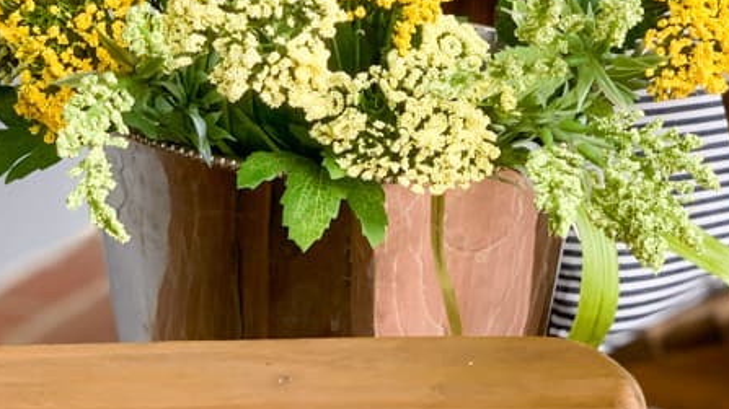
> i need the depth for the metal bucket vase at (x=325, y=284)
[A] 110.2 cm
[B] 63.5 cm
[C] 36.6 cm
[A] 110.2 cm
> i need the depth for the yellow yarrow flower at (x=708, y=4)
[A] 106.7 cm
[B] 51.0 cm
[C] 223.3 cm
[A] 106.7 cm
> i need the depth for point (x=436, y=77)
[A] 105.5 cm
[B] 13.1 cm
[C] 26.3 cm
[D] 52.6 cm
[A] 105.5 cm
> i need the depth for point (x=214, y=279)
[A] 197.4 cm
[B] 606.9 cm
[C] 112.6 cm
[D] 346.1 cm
[C] 112.6 cm
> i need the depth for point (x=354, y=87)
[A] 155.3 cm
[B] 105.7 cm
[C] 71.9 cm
[B] 105.7 cm
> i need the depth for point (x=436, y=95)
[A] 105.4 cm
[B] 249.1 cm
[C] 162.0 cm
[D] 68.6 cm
[A] 105.4 cm
